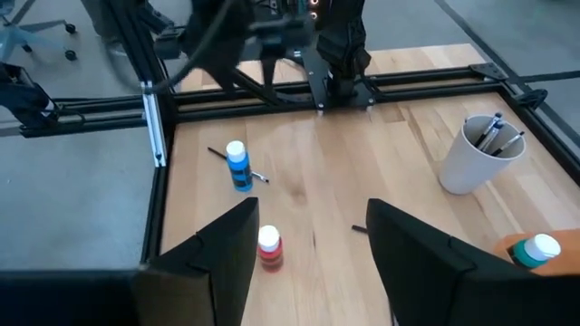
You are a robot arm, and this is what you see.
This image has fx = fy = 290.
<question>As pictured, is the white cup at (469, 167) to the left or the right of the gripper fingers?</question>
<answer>right</answer>
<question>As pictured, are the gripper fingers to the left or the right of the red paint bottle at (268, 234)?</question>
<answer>right</answer>
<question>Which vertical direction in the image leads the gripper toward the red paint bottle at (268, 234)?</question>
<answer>down</answer>
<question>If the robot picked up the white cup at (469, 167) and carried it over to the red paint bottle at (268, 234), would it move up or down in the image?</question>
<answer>down</answer>
